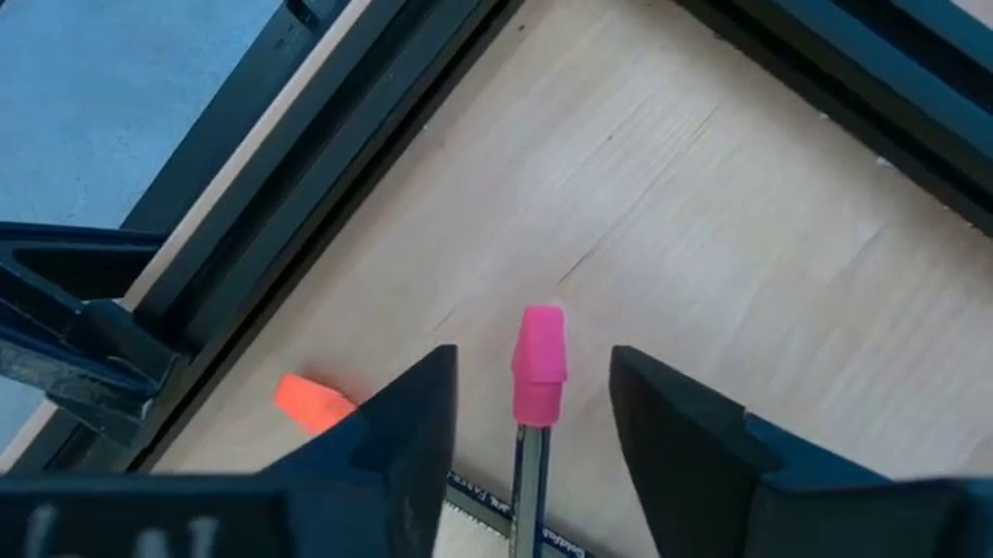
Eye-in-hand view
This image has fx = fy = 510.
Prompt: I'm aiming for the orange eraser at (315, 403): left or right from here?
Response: left

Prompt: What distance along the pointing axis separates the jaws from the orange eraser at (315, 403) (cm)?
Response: approx. 1.3 cm

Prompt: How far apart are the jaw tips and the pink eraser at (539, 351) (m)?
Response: approx. 0.003 m

